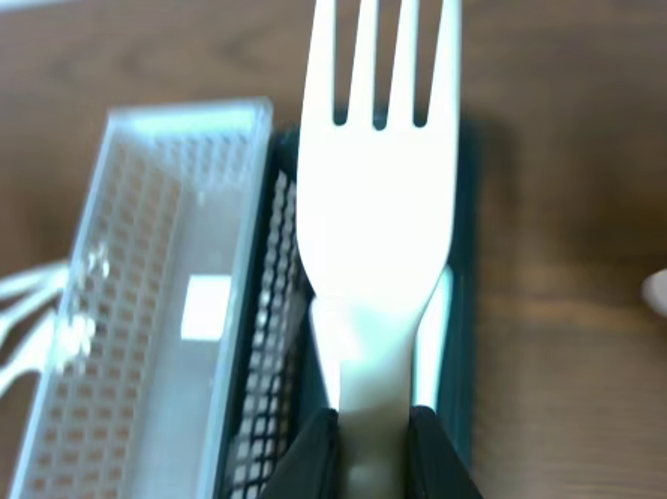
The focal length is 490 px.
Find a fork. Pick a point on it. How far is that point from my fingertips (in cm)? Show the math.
Where the fingertips would meet: at (367, 446), depth ≈ 9.5 cm
Fork: at (375, 207), depth ≈ 8.6 cm
Forward = object depth - fingertip depth = 8.6 - 9.5 = -0.9 cm
Right of the fingertips ≈ 0.1 cm
Down from the fingertips ≈ -4.5 cm
Total distance = √(forward² + right² + down²) = √((-0.9)² + 0.1² + (-4.5)²) = 4.6 cm
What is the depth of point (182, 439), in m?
0.343
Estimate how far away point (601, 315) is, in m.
0.304
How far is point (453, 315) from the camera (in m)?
0.314
